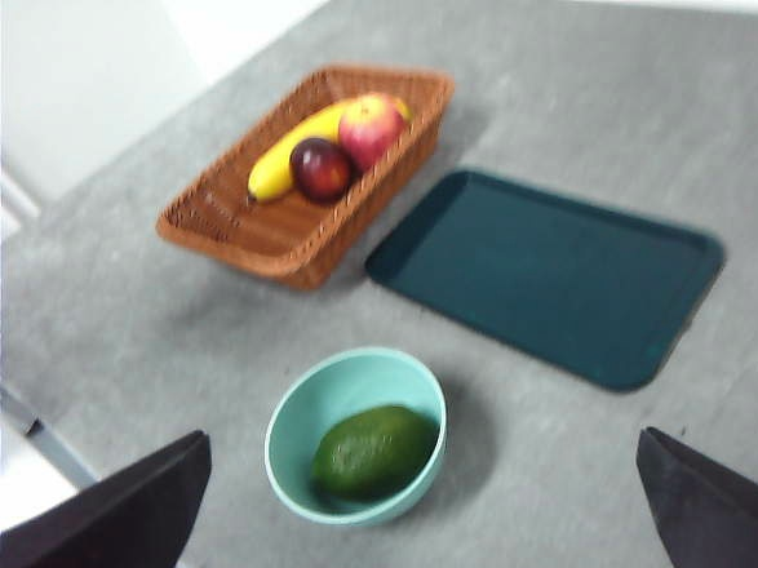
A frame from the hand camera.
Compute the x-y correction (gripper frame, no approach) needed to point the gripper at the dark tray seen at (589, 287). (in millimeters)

Right 130 millimetres, then down 78 millimetres

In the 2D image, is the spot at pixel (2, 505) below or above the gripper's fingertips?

Below

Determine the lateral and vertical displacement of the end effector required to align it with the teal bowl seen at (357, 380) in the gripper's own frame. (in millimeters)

Left 49 millimetres, then down 129 millimetres

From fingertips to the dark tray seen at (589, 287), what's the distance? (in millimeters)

362 millimetres

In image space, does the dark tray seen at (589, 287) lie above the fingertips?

Yes

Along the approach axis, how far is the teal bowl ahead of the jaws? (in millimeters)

270 millimetres

